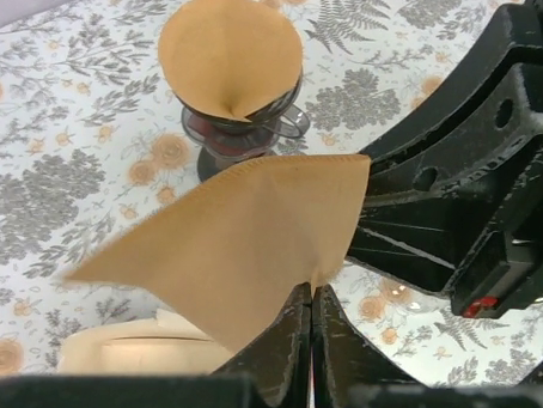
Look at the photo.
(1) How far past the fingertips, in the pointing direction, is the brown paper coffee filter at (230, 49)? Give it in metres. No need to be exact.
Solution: Close to 0.29 m.
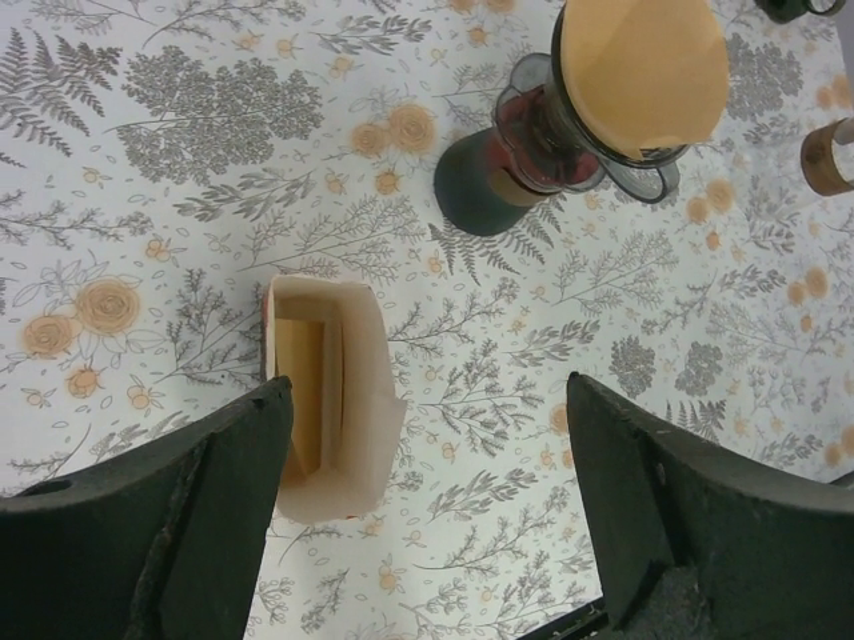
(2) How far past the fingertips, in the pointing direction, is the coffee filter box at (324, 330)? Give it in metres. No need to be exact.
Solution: Close to 0.19 m.
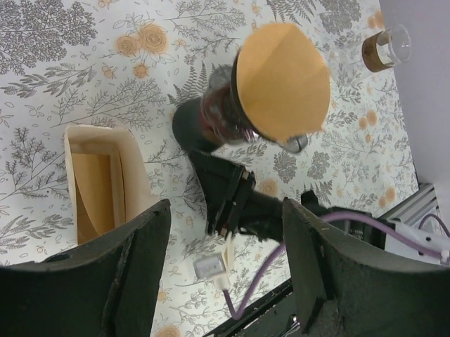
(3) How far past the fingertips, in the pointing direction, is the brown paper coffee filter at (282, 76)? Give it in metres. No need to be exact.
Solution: Close to 0.15 m.
